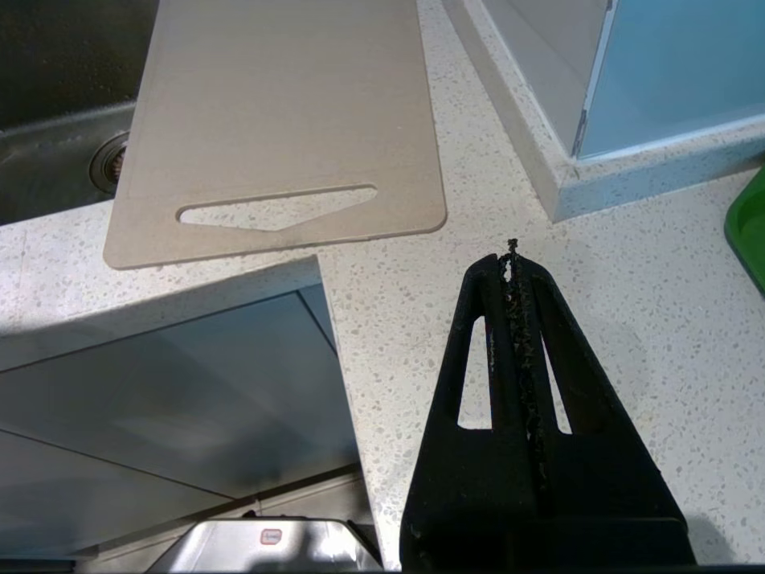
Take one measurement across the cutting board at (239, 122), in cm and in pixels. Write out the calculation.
Physical size ≈ 23.7 cm
Endpoints: (130, 136), (430, 100)
Size in pixels = √((430 − 130)² + (136 − 100)²) = 302 px
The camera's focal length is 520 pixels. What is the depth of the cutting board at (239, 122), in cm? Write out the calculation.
Depth = focal length × physical size ÷ size in pixels = 520 × 23.7 ÷ 302 = 40.8 cm
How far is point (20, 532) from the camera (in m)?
0.71
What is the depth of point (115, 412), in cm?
47.6
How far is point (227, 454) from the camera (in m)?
0.67
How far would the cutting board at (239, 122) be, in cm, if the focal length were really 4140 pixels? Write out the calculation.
Depth = focal length × physical size ÷ size in pixels = 4140 × 23.7 ÷ 302 = 324.9 cm
